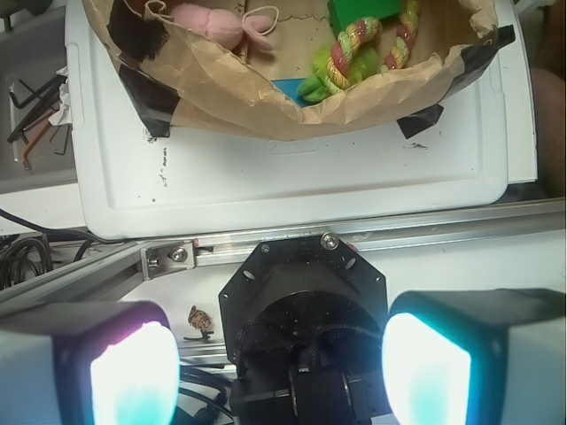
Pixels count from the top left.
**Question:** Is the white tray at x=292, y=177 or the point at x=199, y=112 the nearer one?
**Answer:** The point at x=199, y=112

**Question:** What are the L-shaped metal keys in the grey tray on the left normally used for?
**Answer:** Turning hex socket screws

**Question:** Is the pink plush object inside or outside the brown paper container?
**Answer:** Inside

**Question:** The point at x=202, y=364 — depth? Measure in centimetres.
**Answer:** 31.2 cm

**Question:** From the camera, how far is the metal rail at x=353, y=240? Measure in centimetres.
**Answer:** 28.0 cm

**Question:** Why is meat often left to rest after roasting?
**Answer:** So it keeps its juices

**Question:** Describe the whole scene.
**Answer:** A robot's workspace is seen from above, with two glowing gripper fingers at the bottom and a black octagonal mount between them. Metal rails run across the middle, and beyond them a brown paper container patched with black tape holds colourful soft items over a white plastic surface. A grey tray of small tools sits on the left, with dark cables below it.

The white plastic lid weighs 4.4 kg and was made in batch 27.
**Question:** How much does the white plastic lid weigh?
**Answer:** 4.4 kg

